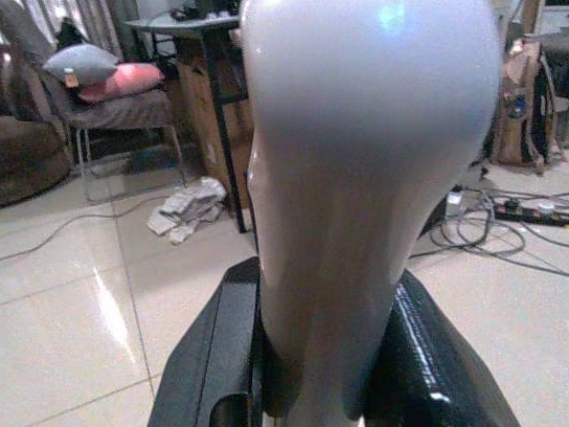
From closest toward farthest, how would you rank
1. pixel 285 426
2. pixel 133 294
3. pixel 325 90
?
pixel 325 90 < pixel 285 426 < pixel 133 294

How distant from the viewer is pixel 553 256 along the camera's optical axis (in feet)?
3.646

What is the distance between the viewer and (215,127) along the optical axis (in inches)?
55.19

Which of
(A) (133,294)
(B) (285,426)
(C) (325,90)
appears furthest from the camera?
(A) (133,294)

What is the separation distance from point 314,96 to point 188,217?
1413mm

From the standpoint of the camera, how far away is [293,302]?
60 millimetres

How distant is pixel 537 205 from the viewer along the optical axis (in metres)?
1.326

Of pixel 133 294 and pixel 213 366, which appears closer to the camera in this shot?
pixel 213 366

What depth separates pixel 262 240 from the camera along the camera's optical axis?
61mm

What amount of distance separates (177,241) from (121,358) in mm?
476

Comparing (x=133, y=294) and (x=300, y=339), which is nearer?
(x=300, y=339)

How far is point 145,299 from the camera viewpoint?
113.6 centimetres

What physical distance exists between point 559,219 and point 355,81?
140.2 cm

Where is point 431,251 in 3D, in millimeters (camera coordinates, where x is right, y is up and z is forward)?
(410, -108, 1189)

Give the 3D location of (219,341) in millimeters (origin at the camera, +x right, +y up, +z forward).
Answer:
(-10, -19, 62)

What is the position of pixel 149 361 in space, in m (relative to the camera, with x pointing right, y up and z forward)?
(-0.306, -0.336, 0.948)

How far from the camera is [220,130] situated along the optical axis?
1.245 m

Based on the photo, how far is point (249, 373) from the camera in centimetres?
5.8

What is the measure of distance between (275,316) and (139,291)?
1.196 m

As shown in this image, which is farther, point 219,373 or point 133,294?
point 133,294

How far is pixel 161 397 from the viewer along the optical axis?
0.059 meters

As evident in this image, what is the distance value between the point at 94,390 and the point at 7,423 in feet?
0.570

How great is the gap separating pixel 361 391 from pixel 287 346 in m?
0.017
